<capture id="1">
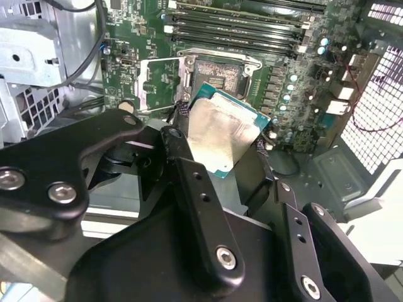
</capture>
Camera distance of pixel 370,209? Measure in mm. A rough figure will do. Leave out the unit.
238

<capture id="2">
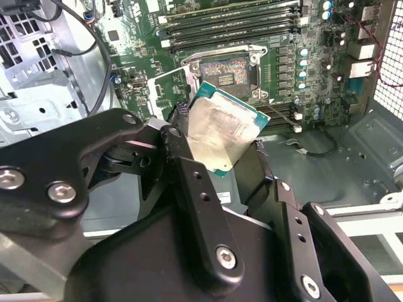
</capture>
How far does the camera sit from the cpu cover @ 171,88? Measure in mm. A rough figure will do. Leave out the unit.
320

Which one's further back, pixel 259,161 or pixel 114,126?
pixel 259,161

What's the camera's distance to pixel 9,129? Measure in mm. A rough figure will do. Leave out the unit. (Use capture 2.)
264

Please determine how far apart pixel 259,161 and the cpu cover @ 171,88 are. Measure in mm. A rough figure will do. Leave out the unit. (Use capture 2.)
214

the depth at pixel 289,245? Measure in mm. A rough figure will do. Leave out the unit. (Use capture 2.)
78

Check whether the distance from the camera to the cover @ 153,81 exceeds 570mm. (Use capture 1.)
No.

